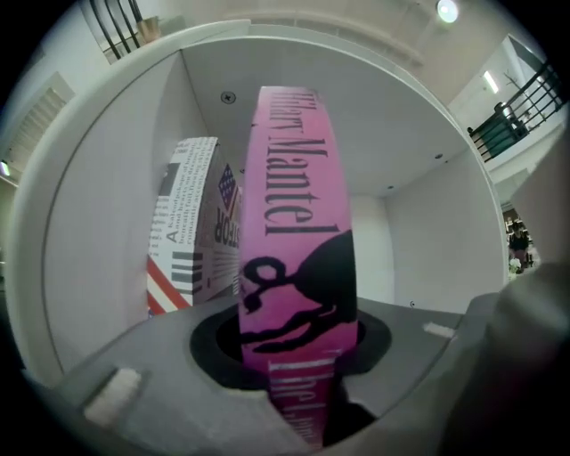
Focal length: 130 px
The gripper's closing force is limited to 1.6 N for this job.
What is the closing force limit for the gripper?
1.6 N

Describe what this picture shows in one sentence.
A fisheye view from a gripper shows a pink book with black lettering upright in front of a pale open shelf compartment, with another book printed with newspaper-like text standing to its left.

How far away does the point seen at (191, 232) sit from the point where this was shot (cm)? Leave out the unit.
7.2

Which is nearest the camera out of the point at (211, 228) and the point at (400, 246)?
point at (211, 228)

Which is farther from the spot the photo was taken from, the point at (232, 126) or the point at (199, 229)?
point at (232, 126)

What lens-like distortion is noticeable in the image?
Strong fisheye curvature with dark corners

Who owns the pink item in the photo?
The photo can't show who owns it, so I can't tell.

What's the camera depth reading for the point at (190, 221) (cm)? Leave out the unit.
7.3

